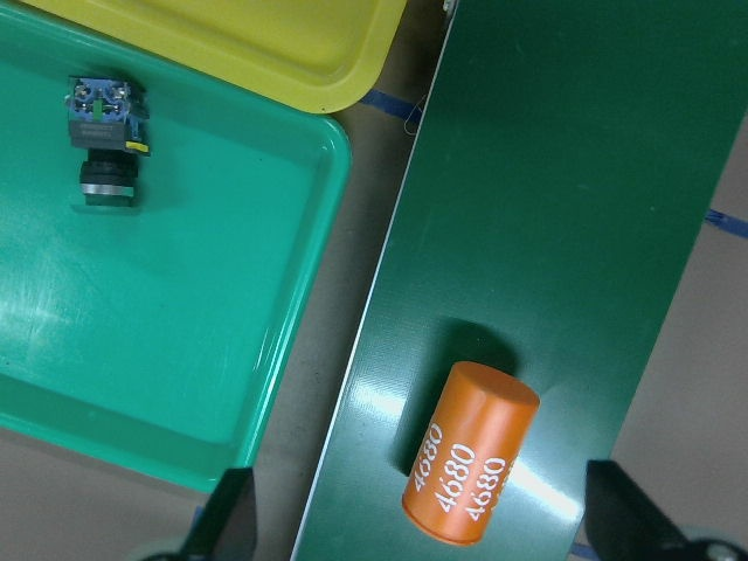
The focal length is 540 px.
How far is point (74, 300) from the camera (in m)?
0.351
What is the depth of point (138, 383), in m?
0.361
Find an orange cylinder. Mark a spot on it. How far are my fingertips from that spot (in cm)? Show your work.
Where the fingertips would meet: pixel (417, 480), depth ≈ 16.0 cm
Orange cylinder: pixel (484, 414), depth ≈ 25.0 cm
Forward = object depth - fingertip depth = 25.0 - 16.0 = 9.0 cm
Right of the fingertips ≈ 3.7 cm
Down from the fingertips ≈ 0.3 cm
Total distance = √(forward² + right² + down²) = √(9.0² + 3.7² + 0.3²) = 9.7 cm
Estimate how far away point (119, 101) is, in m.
0.304
